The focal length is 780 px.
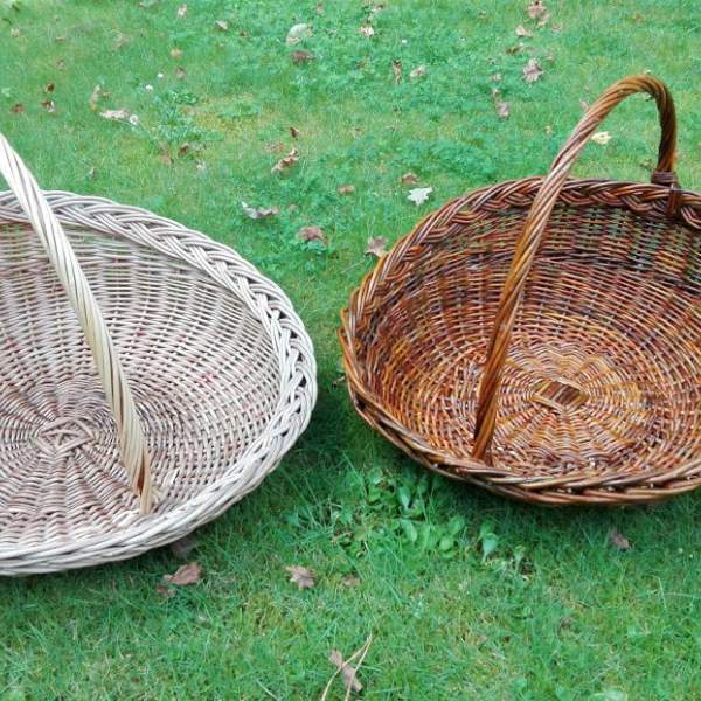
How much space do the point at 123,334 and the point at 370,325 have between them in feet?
2.49

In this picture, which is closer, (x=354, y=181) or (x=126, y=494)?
(x=126, y=494)

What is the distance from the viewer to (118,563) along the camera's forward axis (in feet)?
5.55

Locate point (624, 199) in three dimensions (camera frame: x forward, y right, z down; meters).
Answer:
(2.21, 0.77, -0.43)

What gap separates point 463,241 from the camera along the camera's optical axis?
2203mm

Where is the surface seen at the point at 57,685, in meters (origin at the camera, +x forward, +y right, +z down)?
(1.53, -0.57, 0.65)

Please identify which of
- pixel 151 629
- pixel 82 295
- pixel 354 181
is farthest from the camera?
pixel 354 181

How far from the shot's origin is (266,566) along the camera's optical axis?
171 cm

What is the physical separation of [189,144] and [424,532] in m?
2.07

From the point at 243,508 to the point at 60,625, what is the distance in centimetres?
45

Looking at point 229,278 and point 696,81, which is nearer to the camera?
point 229,278

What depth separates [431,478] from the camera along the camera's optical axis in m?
1.84

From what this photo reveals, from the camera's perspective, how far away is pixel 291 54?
3.74 metres

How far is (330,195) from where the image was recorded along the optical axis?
2844 mm

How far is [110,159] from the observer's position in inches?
121

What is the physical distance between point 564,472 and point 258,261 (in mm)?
1229

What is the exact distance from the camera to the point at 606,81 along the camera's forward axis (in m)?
3.53

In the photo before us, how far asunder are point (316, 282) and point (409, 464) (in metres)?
0.84

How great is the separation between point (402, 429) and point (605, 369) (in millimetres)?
890

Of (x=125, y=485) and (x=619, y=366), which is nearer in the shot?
(x=125, y=485)

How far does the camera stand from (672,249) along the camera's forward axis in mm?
2232

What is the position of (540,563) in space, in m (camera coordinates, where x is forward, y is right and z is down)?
(1.69, 0.41, 0.46)

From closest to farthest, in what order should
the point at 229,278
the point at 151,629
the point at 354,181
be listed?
the point at 151,629 < the point at 229,278 < the point at 354,181
